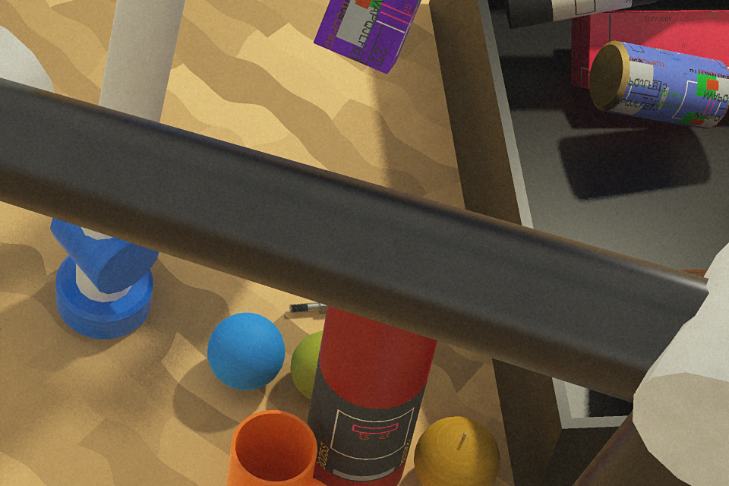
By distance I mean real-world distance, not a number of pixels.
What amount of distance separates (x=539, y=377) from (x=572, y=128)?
40.5 centimetres

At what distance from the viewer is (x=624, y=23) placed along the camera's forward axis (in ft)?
6.186

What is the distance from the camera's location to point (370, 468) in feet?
5.261

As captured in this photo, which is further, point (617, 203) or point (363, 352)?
point (617, 203)

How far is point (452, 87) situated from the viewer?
189.3cm

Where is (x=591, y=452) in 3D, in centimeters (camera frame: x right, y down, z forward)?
(17.9, 16.5, 155.5)

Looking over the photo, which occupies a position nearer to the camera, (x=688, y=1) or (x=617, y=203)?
(x=617, y=203)

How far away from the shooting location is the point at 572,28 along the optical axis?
1.942 meters

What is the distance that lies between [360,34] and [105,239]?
0.885 feet

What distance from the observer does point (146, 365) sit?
1709 mm

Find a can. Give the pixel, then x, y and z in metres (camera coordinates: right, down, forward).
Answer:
(659, 85), at (0.271, -0.145, 1.813)

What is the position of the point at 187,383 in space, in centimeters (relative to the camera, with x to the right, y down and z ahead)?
(-15.3, 12.2, 170.3)

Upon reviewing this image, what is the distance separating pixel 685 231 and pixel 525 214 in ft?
0.918

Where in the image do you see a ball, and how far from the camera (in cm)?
(246, 351), 165.6 cm

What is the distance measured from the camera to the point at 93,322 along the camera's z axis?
169.6 cm

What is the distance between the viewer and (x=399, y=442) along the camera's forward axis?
1.588 metres

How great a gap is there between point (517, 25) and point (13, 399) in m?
0.586

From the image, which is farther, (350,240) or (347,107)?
(347,107)

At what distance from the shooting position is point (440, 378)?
5.694ft
